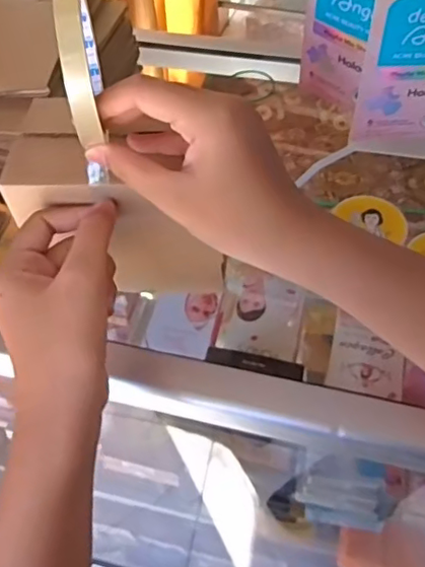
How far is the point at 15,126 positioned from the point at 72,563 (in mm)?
289

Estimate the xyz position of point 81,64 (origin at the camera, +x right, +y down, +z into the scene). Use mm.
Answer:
(-66, -112, 283)

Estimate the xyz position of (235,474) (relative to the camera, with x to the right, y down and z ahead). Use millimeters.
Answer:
(53, 391, 1377)

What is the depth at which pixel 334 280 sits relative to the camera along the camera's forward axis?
32.0 cm

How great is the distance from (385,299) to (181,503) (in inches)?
44.72

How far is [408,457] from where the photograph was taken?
387mm

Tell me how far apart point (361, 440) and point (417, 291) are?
0.381ft

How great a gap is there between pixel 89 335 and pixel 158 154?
113 mm

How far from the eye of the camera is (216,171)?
296mm

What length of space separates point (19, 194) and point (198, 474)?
3.697ft

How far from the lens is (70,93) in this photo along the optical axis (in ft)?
0.939

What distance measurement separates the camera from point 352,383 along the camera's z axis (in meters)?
0.590

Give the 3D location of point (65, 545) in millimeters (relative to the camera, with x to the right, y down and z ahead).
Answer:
(-70, 120, 315)

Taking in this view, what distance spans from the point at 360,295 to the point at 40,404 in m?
0.171

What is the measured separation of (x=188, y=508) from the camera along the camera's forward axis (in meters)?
1.352

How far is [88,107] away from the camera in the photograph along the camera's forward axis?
29.4 cm

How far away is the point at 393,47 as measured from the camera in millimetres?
334

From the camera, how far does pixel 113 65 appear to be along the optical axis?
0.529 meters
